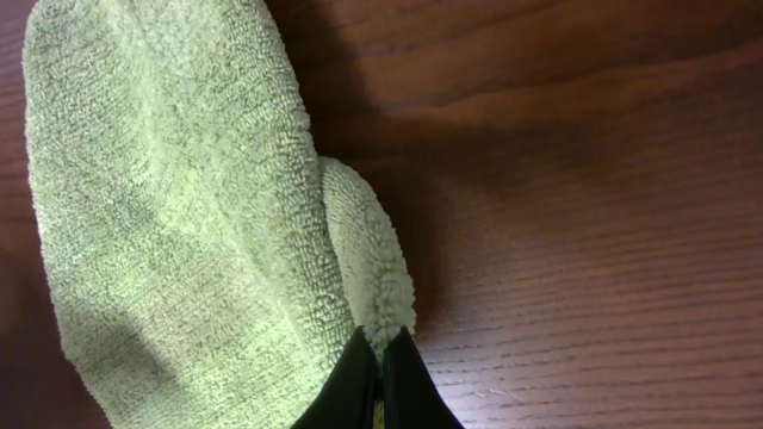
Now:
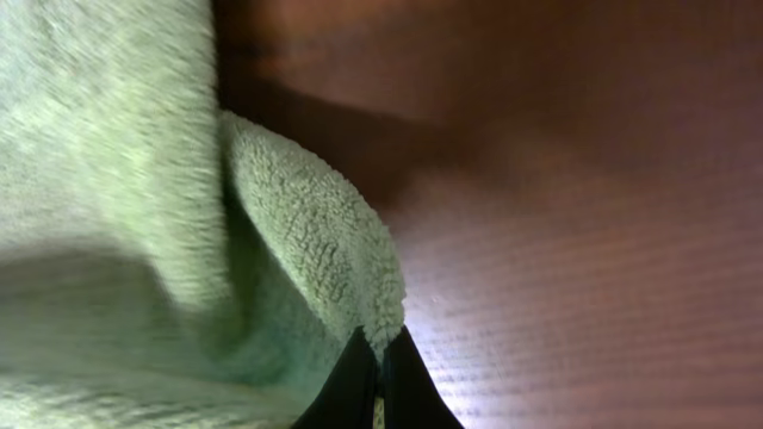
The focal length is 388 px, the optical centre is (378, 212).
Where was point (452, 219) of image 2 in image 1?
[514, 314]
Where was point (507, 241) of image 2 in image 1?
[566, 340]
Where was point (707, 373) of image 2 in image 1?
out of view
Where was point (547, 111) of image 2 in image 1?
[609, 226]
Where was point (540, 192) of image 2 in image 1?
[600, 298]
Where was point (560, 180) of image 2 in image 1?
[620, 289]
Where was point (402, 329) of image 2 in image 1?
on the gripper
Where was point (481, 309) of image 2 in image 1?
[537, 402]
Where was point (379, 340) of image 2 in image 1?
on the gripper
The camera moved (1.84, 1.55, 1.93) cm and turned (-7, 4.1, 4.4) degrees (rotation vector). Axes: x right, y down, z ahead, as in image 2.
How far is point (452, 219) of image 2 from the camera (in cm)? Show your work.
Match in image 1: (514, 314)
Lens distortion: small
Corrected for the turn = (514, 314) rotated by (7, -4.1, -4.4) degrees = (486, 254)
Parallax in y = 254 - 219 = 35 px
Pixels from centre = 254 - 212 = 42 px
Depth = (focal length * move down - pixels from centre * move ahead) / parallax = (388 * 1.55 - 42 * 1.93) / 35 = (601.4 - 81.06) / 35 = 520.34 / 35 = 14.9 cm
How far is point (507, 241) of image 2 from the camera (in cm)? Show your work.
Match in image 1: (566, 340)
Lens distortion: small
Corrected for the turn = (566, 340) rotated by (7, -4.1, -4.4) degrees = (535, 273)
Parallax in y = 273 - 241 = 32 px
Pixels from centre = 273 - 212 = 61 px
Depth = (focal length * move down - pixels from centre * move ahead) / parallax = (388 * 1.55 - 61 * 1.93) / 32 = (601.4 - 117.73) / 32 = 483.67 / 32 = 15.1 cm
